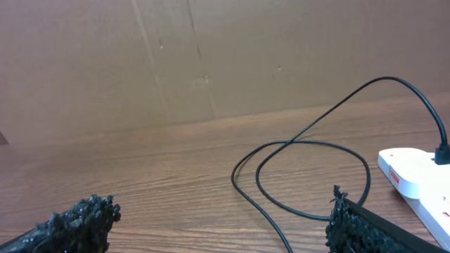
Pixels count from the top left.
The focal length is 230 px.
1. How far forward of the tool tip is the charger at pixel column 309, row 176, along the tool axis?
Roughly 0.228 m
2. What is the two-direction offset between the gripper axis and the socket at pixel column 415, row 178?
Right by 0.216 m; down by 0.089 m
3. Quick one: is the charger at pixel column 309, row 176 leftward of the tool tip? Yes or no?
No
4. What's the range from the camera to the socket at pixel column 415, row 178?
Roughly 0.255 m
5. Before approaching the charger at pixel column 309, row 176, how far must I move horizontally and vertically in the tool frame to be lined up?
Right by 0.138 m; down by 0.156 m
